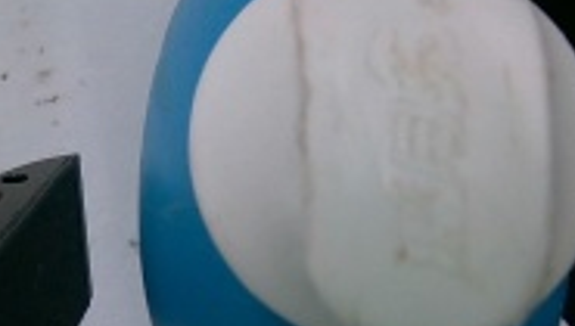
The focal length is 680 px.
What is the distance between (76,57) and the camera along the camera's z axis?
25.0 centimetres

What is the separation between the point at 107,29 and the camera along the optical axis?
253 mm

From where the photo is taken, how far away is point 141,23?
255 mm

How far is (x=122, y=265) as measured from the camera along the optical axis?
0.765 ft

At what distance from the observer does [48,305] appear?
0.09m

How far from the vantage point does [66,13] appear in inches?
10.02

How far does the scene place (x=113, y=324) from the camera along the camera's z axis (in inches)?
8.99

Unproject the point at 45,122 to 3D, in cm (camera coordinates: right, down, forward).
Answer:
(-8.9, -1.5, 24.4)

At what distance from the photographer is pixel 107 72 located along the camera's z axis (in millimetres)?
250

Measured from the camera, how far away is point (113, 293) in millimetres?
231
